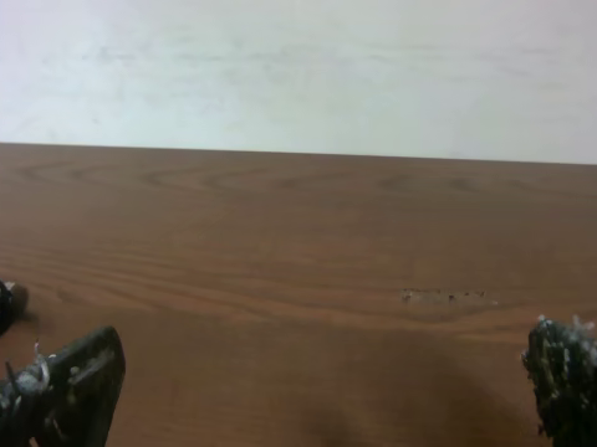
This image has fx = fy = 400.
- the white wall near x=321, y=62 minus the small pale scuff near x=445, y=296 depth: 19.4 centimeters
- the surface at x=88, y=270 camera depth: 39.8 centimeters
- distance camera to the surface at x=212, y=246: 41.9 centimeters
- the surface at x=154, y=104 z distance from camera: 61.1 centimeters
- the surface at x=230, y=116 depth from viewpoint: 59.7 centimeters
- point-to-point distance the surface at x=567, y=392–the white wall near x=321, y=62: 52.3 centimeters
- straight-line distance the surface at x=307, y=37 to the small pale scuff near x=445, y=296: 37.1 centimeters
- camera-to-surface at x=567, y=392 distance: 7.2 centimeters
